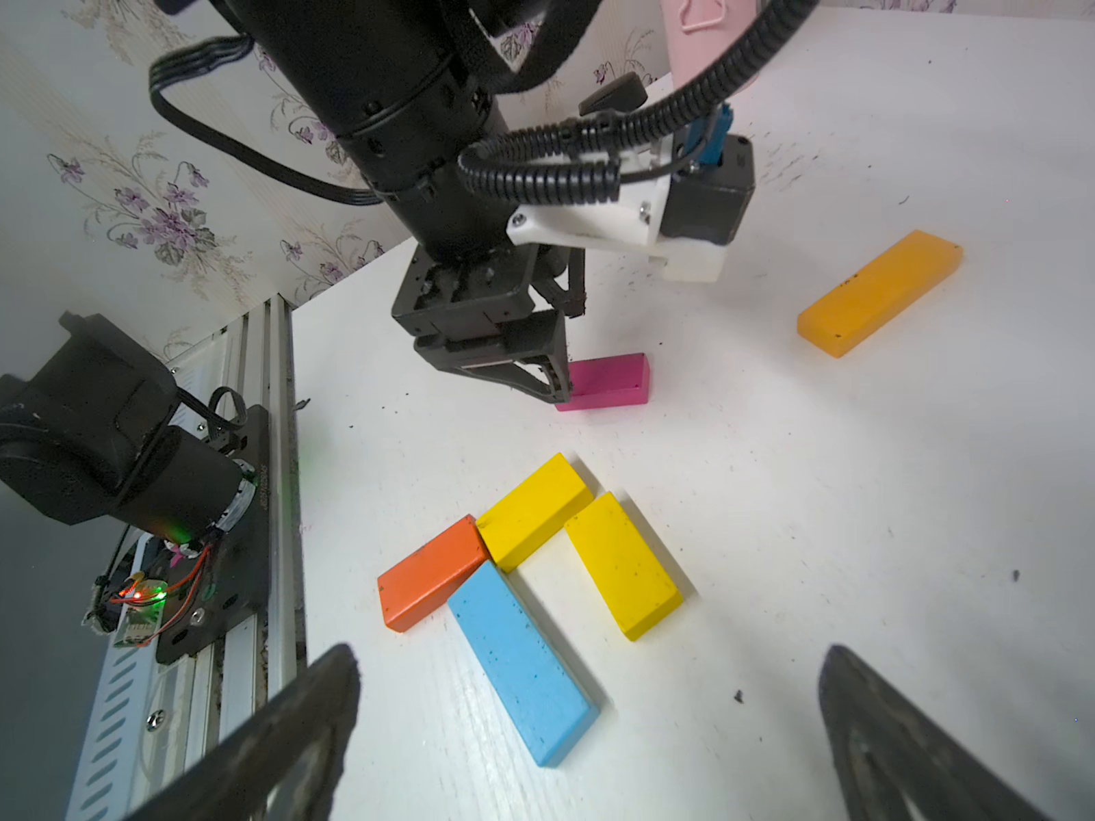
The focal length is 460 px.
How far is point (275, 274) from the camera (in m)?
0.553
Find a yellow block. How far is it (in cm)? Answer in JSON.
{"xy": [910, 269], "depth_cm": 26.0}
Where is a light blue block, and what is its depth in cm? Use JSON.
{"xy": [549, 708], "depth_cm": 19.0}
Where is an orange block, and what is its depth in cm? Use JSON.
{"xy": [426, 577], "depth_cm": 24.7}
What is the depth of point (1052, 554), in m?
0.177
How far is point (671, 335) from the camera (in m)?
0.310
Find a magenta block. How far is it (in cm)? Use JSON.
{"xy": [608, 383], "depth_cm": 28.4}
